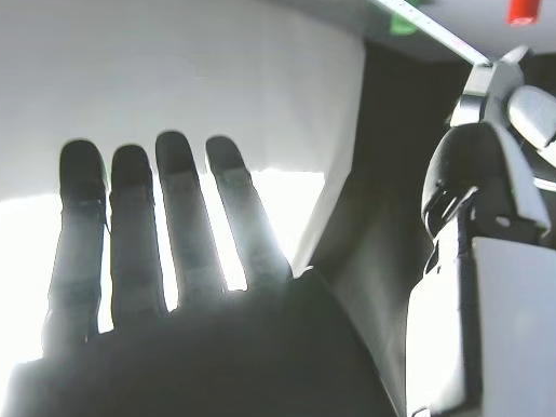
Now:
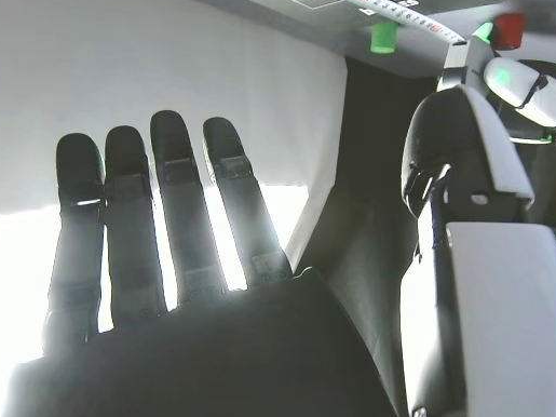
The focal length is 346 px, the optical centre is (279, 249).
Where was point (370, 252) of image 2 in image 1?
[387, 243]
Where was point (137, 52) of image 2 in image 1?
[148, 33]
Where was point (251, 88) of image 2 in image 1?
[265, 71]
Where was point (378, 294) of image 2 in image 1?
[394, 287]
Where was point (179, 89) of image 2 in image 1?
[191, 72]
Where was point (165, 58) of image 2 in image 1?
[177, 40]
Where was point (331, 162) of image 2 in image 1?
[348, 150]
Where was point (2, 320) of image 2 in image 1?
[12, 307]
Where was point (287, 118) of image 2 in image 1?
[303, 103]
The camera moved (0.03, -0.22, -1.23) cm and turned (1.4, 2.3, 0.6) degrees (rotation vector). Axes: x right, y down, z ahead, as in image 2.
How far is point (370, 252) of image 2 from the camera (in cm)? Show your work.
Same point in image 1: (387, 243)
Lens distortion: small
With the camera's turn undone = (387, 243) rotated by (-1.4, -2.3, -0.6) degrees = (372, 250)
Parallax in x = 372 - 370 = 2 px, too small to triangulate
Estimated depth ~ 67.1 cm
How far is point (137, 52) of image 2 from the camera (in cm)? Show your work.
Same point in image 1: (148, 33)
Lens distortion: too large to triangulate
Estimated depth ~ 31.9 cm
